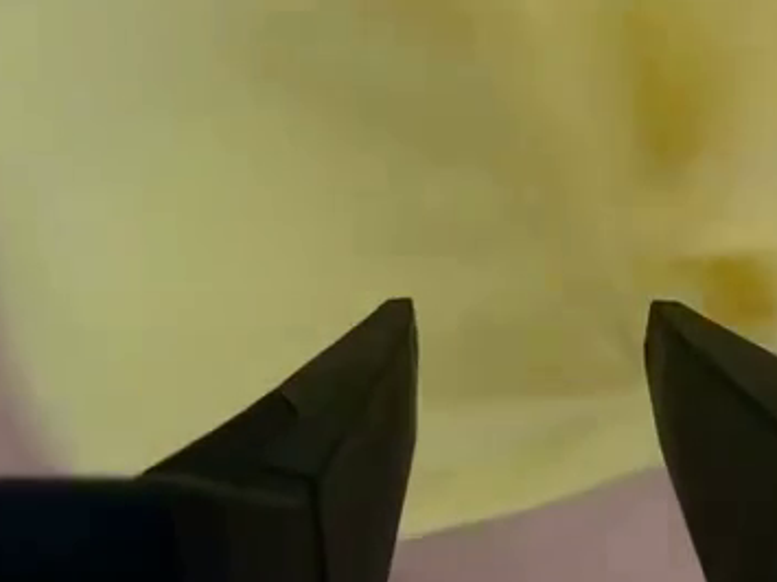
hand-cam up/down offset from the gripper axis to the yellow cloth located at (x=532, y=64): Up: 2.5cm
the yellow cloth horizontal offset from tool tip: Right: 0.7cm
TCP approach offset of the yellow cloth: 7.9cm
